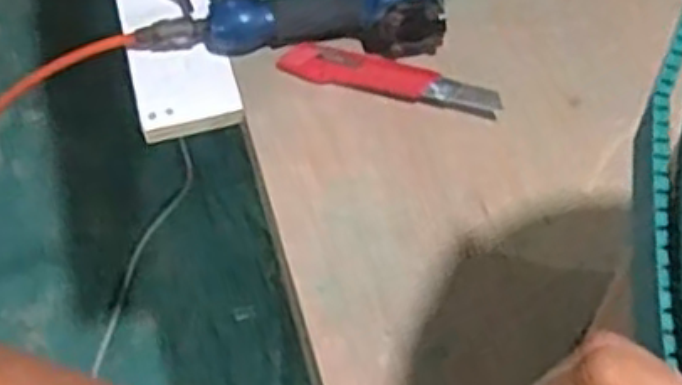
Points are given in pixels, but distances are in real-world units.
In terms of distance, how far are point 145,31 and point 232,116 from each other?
109 millimetres

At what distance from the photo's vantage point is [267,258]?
161.5 centimetres

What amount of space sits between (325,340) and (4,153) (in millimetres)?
1205

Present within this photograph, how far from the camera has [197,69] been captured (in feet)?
2.741

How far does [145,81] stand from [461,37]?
269mm

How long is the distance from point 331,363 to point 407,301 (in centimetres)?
6.8

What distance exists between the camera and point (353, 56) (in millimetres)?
813

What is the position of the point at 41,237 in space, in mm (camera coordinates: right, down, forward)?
(-538, 80, 1774)

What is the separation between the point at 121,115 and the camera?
1.725 metres

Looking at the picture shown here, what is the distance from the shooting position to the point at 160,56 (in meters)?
0.837

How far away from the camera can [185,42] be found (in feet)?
2.735

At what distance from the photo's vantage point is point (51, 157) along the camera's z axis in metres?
1.755

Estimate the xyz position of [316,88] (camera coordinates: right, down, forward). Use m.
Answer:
(-0.021, -0.086, 0.816)

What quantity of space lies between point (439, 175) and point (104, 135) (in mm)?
1078

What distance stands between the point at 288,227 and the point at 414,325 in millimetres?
121

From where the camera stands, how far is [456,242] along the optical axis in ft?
2.445

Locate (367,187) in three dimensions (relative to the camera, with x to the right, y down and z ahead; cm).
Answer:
(2.0, -0.5, 78.4)

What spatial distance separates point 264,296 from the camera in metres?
1.617
